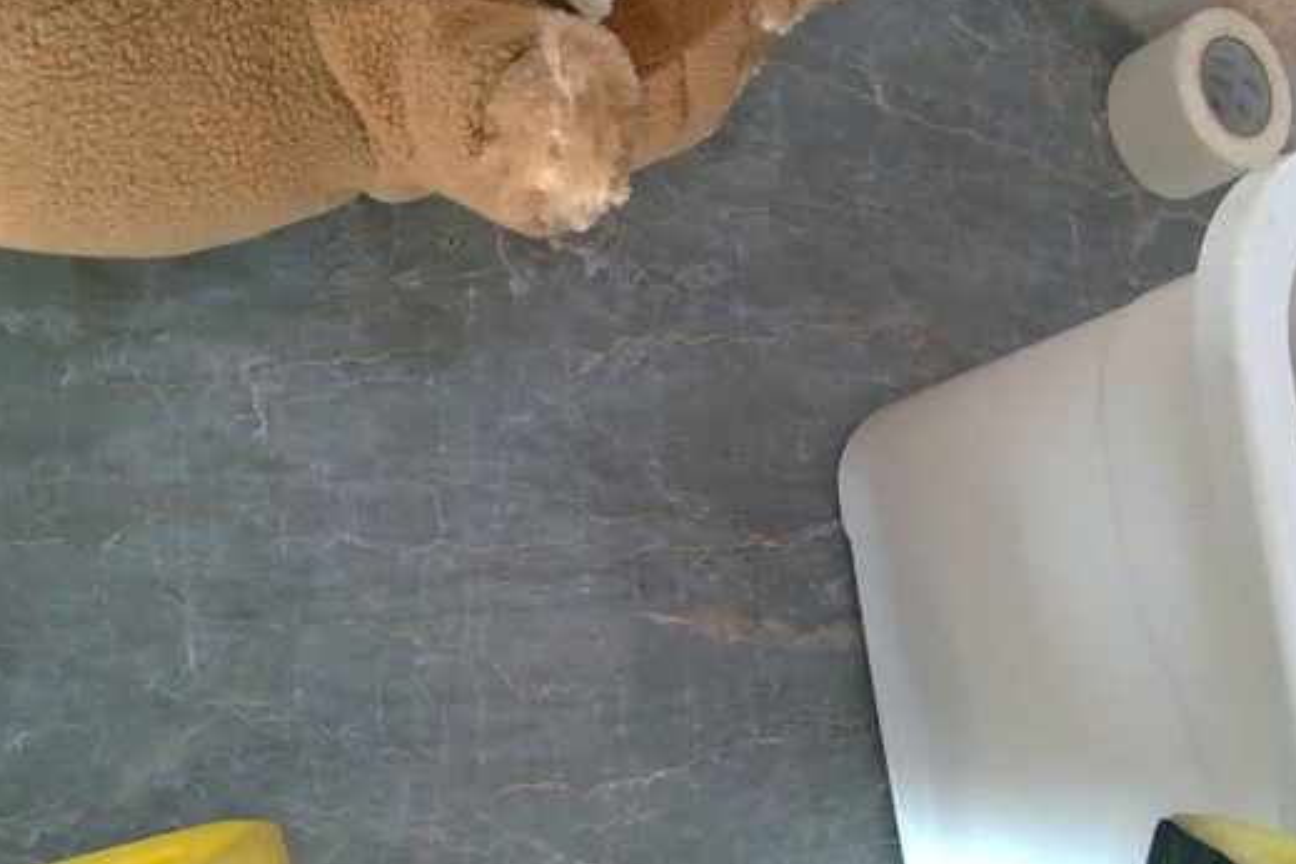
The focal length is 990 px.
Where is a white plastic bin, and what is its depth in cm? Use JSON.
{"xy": [1084, 528], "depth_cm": 23.0}
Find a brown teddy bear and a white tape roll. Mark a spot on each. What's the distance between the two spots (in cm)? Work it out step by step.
Brown teddy bear: at (146, 78), depth ≈ 19.2 cm
White tape roll: at (1199, 103), depth ≈ 38.5 cm
Offset in the image plane ≈ 31.7 cm
Depth offset = 38.5 - 19.2 = 19.3 cm
Straight-line distance = √(offset in the image plane² + depth offset²) = √(31.7² + 19.3²) = 37.1 cm
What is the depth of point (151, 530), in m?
0.259
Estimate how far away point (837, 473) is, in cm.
34.1
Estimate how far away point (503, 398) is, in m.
0.300
